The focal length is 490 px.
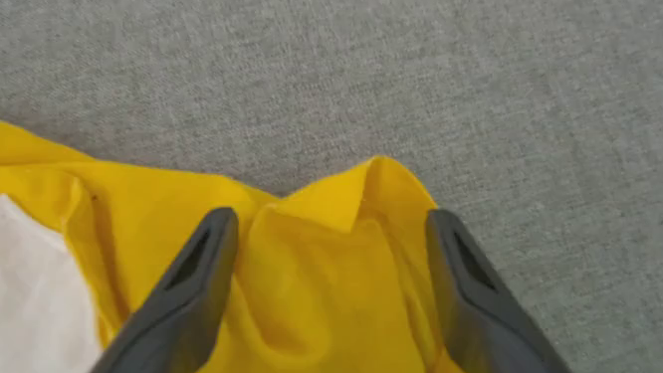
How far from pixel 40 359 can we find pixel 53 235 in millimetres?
28

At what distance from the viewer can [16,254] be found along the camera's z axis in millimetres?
116

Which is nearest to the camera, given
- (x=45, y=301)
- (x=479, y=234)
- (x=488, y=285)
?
(x=488, y=285)

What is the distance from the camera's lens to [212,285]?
0.09 m

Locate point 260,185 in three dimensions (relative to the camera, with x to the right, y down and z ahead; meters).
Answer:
(-0.020, 0.000, 0.135)

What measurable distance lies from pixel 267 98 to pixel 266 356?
71mm

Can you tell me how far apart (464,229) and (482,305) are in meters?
0.02

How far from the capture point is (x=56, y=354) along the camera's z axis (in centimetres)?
10.9

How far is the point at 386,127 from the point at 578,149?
55 mm

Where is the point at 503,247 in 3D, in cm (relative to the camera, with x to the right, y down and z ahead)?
(4.6, 1.6, 13.2)

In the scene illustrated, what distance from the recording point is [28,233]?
118mm

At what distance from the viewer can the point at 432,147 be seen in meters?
0.14

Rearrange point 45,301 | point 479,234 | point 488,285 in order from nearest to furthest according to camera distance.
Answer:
point 488,285 → point 45,301 → point 479,234

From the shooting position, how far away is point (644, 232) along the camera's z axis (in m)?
0.13

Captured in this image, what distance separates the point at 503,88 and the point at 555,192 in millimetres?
34

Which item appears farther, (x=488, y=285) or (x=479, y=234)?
(x=479, y=234)

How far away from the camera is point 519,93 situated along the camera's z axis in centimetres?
14.5

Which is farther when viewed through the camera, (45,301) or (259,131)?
(259,131)

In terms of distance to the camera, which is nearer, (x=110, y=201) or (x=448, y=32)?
(x=110, y=201)

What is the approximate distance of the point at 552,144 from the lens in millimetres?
140

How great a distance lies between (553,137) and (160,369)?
0.12 meters

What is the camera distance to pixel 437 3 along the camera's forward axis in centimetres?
15.4

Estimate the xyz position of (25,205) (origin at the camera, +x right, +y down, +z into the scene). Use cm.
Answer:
(-7.5, 0.5, 12.0)
